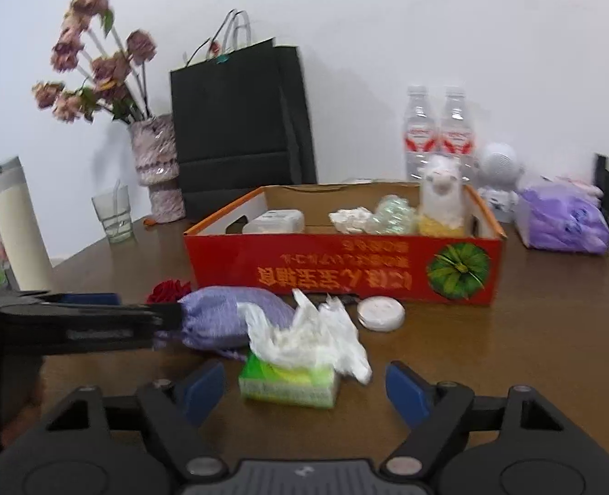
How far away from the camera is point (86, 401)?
0.225 ft

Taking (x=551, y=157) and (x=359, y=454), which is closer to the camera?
(x=359, y=454)

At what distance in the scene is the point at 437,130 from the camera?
514 millimetres

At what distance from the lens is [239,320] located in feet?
0.842

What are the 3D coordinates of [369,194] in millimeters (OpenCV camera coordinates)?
(96, -80, 499)

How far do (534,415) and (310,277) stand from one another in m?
0.267

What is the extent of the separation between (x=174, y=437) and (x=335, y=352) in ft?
0.536

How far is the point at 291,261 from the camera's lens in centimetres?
32.7

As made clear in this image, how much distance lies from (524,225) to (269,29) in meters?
0.574

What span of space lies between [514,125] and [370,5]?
0.334m

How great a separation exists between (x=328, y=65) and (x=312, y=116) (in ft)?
0.349

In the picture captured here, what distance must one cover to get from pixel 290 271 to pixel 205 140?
0.386 metres

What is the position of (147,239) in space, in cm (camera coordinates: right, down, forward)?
(-30.3, -2.0, 60.9)

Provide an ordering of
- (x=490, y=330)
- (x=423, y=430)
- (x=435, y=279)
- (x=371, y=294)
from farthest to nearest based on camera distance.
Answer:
(x=371, y=294), (x=435, y=279), (x=490, y=330), (x=423, y=430)

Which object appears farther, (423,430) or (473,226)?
(473,226)

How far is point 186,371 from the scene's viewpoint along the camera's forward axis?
0.251 meters

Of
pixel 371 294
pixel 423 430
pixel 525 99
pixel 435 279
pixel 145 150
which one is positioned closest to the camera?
pixel 423 430

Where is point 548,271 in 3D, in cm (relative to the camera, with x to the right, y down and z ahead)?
(29.3, 2.0, 33.0)

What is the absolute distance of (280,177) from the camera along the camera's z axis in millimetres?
566

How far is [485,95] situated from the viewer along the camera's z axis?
495 millimetres

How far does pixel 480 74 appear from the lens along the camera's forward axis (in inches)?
19.02

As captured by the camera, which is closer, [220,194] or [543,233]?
[543,233]

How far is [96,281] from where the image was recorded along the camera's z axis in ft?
1.488
